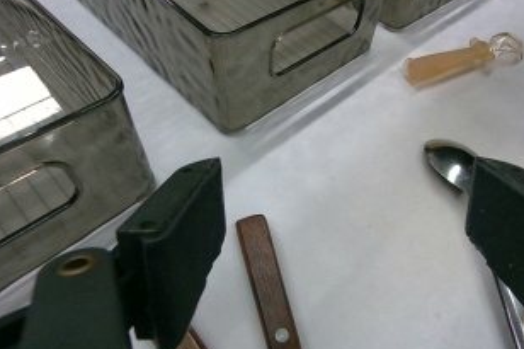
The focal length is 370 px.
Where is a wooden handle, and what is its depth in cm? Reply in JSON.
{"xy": [267, 286], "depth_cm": 17.2}
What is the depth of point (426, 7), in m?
0.331
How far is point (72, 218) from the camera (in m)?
0.168
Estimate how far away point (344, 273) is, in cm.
19.0
